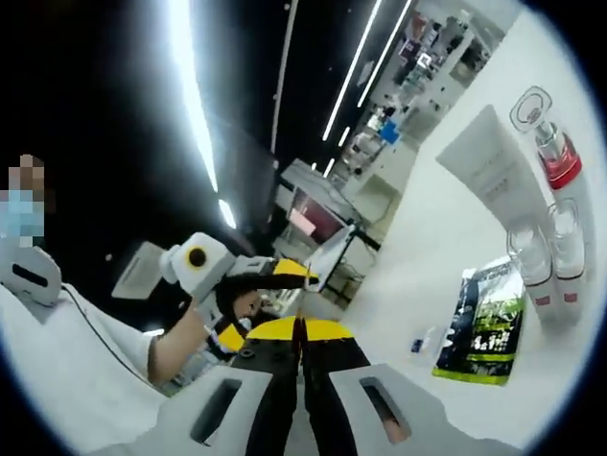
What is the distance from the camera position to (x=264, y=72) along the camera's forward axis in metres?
2.304

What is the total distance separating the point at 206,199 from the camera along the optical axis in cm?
302.6

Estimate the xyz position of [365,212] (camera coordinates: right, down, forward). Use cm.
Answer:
(111.2, -27.4, 351.2)

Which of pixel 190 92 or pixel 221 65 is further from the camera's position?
pixel 221 65

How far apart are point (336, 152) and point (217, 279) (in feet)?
18.520

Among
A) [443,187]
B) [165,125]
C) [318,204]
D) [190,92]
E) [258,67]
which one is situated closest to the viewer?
[443,187]

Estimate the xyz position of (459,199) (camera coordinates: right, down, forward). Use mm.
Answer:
(353, -65, 357)

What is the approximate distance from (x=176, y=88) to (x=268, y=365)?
2365 millimetres

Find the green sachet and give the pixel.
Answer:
[485,324]

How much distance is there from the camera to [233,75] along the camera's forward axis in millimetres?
1983

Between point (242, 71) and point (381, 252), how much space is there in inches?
109.56

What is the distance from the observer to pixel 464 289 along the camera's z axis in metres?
0.216

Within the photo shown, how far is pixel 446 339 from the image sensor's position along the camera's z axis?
0.625 ft

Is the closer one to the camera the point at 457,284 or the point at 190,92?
the point at 457,284

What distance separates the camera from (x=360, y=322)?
1.544 ft

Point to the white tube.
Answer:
(495, 170)

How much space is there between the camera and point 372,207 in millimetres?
3472

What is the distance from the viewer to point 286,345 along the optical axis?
3.01 inches

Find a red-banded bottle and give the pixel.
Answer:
[554, 156]

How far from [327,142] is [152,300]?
19.093 ft
